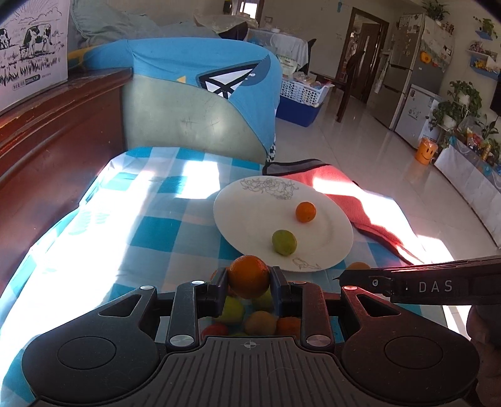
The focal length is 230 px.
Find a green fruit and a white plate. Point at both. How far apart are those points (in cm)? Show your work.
Green fruit: pixel (284, 242), depth ~ 27.3 cm
White plate: pixel (250, 213), depth ~ 33.7 cm
Difference across the image ~ 5.3 cm
Depth difference = 33.7 - 27.3 = 6.4 cm
Total distance = sqrt(difference across the image**2 + depth difference**2) = sqrt(5.3**2 + 6.4**2) = 8.3 cm
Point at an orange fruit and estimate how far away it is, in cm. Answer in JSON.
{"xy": [248, 275], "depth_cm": 13.6}
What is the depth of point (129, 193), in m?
0.34
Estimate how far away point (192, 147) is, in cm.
45.9
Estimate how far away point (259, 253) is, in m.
0.27
